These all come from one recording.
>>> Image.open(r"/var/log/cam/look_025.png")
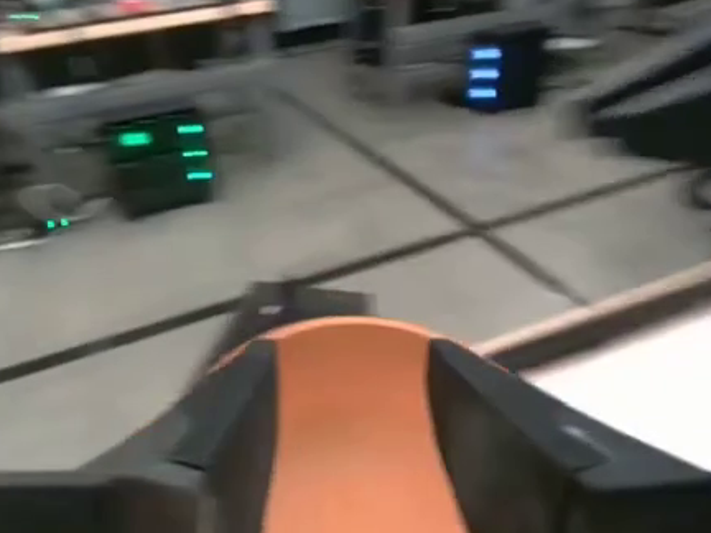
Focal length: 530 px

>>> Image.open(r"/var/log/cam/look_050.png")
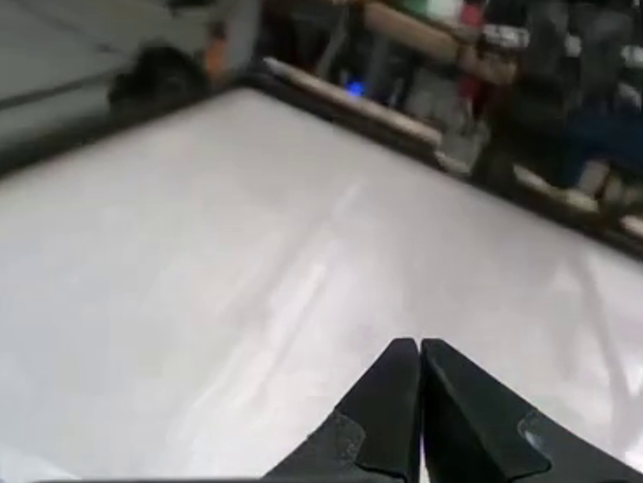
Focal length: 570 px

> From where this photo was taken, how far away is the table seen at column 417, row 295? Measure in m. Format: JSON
{"answer_m": 0.48}
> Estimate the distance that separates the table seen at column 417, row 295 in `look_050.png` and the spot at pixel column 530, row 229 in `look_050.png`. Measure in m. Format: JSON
{"answer_m": 0.29}
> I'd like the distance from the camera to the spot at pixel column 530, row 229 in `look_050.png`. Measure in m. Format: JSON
{"answer_m": 0.70}
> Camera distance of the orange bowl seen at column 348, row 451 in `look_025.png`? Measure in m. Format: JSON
{"answer_m": 0.23}
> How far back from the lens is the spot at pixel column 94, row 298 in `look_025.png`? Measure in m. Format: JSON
{"answer_m": 1.83}
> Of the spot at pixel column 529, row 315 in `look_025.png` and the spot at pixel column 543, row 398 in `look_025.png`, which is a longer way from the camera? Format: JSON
{"answer": "spot at pixel column 529, row 315 in `look_025.png`"}
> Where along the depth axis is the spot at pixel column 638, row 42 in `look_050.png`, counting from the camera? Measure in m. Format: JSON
{"answer_m": 0.51}
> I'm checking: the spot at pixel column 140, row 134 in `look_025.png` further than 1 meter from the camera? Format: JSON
{"answer": true}
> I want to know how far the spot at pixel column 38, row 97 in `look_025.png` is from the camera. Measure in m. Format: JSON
{"answer_m": 2.21}
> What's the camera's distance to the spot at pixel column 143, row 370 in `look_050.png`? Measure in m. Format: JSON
{"answer_m": 0.32}
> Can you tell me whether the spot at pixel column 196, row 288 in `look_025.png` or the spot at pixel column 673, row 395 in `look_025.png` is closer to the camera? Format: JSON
{"answer": "spot at pixel column 673, row 395 in `look_025.png`"}
